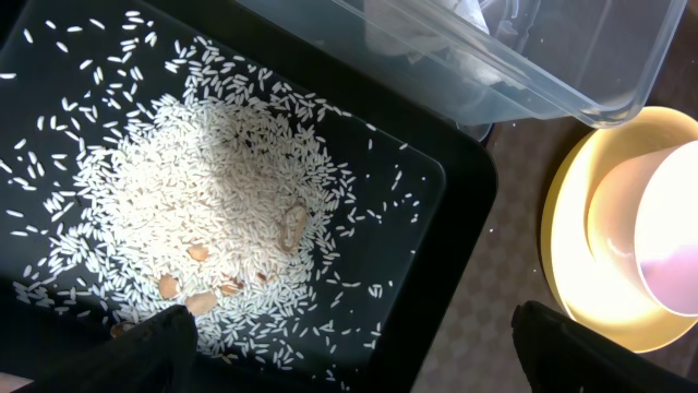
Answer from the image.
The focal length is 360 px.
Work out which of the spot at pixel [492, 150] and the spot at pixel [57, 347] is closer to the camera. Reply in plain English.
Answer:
Pretty sure it's the spot at pixel [57, 347].
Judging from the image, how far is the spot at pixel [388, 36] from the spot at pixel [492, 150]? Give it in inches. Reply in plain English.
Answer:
About 5.1 inches, straight-line.
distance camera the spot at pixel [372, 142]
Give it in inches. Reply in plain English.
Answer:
Maybe 8.8 inches.
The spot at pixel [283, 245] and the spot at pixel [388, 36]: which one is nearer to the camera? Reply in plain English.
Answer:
It looks like the spot at pixel [388, 36] is nearer.
